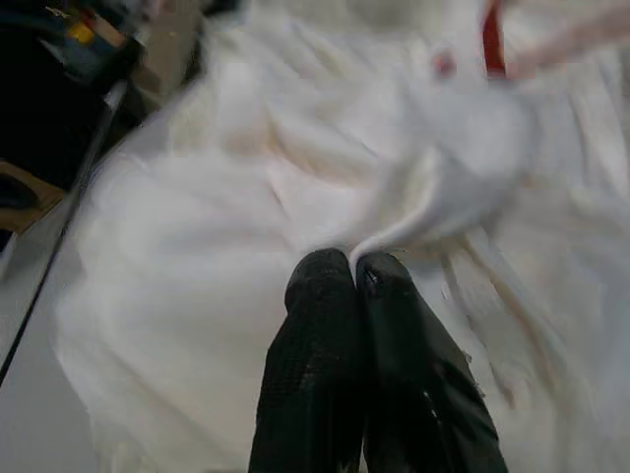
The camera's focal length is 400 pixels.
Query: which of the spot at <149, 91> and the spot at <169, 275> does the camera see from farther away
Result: the spot at <149, 91>
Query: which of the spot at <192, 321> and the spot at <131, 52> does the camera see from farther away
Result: the spot at <131, 52>
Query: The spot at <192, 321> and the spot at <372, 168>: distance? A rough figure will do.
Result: 66 millimetres
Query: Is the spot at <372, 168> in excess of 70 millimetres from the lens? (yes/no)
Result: yes
